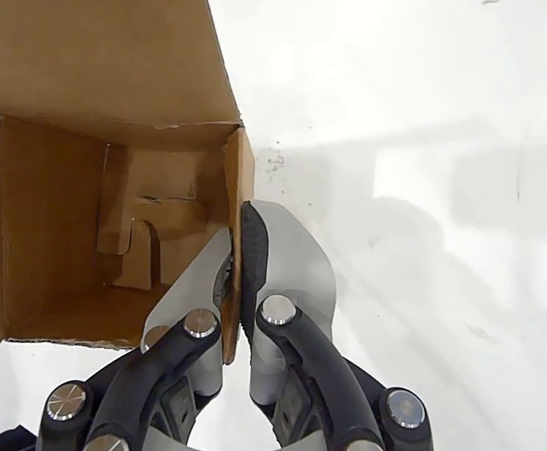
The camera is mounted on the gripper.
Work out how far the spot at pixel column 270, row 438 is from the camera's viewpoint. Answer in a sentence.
It's 22.1 cm away.
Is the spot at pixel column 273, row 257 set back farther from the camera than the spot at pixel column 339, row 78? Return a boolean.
false
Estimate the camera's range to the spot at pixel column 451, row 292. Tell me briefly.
Roughly 17.7 cm from the viewpoint.
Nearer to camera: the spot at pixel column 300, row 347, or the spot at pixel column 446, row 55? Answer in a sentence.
The spot at pixel column 300, row 347 is nearer the lens.
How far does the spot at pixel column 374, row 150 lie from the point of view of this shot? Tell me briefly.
Looks like 19.2 cm.
